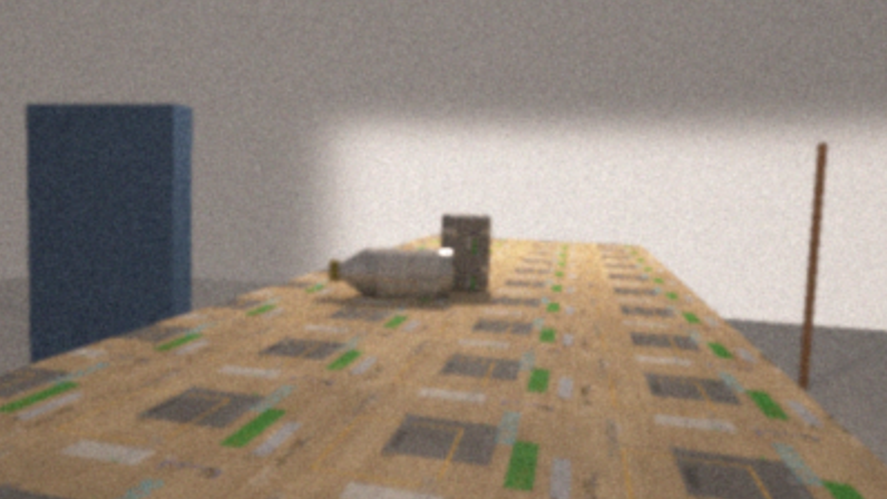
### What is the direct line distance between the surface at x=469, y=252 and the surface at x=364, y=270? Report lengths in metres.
0.170 m.

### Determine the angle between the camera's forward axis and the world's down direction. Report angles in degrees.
84 degrees.

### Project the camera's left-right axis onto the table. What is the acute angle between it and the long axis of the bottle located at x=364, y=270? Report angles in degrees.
4 degrees.

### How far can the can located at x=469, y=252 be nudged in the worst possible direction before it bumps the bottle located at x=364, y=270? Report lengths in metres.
0.030 m.

